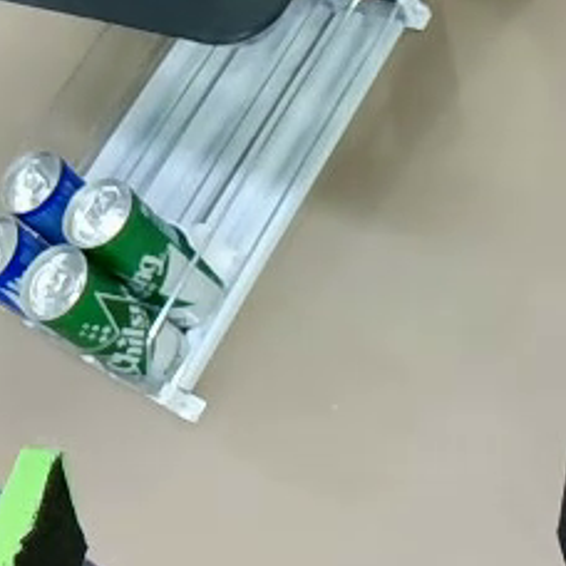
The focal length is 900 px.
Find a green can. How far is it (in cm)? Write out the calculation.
Pixel: (80, 304)
Edge pixels: (79, 346), (122, 288)
Span in pixels = sqrt((122 - 79)**2 + (346 - 288)**2) = 72 px
Physical span ~ 4.7 cm
Depth = focal length * physical span / span in pixels = 900 * 4.7 / 72 = 58.8 cm
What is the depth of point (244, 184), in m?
0.714
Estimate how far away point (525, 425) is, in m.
0.539
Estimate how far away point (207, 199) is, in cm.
72.0
